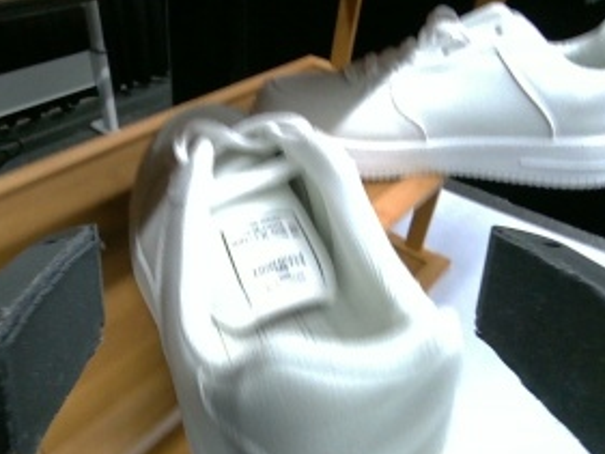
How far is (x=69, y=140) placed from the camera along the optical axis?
2083 mm

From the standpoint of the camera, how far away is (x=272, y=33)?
1478mm

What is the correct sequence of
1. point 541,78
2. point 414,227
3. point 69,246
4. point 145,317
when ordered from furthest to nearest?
point 414,227 > point 541,78 > point 145,317 > point 69,246

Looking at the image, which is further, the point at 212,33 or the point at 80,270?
the point at 212,33

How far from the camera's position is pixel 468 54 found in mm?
310

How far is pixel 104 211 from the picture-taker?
0.301 m

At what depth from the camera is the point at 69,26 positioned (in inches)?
79.39

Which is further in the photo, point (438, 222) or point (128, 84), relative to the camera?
point (128, 84)

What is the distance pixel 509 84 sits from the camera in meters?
0.304

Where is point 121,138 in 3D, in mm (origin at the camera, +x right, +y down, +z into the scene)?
(-149, -72, 368)

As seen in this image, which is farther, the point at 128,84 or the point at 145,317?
the point at 128,84

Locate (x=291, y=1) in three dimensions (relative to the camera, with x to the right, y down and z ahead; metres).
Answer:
(-0.035, -0.671, 1.375)

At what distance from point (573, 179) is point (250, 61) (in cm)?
141.4

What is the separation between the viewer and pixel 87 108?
7.646ft

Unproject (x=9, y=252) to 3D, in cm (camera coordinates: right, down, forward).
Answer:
(-17.7, 1.6, 26.4)

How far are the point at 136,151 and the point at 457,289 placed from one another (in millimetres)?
377

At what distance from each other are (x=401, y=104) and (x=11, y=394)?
287 mm

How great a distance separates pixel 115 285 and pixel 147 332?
0.040 meters

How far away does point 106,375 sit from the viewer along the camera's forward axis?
0.211 meters

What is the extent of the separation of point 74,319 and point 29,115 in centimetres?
255.5

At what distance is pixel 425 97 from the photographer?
0.308 m

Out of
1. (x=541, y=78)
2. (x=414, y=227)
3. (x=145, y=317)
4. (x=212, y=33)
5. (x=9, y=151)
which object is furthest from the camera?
(x=9, y=151)

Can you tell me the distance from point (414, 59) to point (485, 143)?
0.237ft
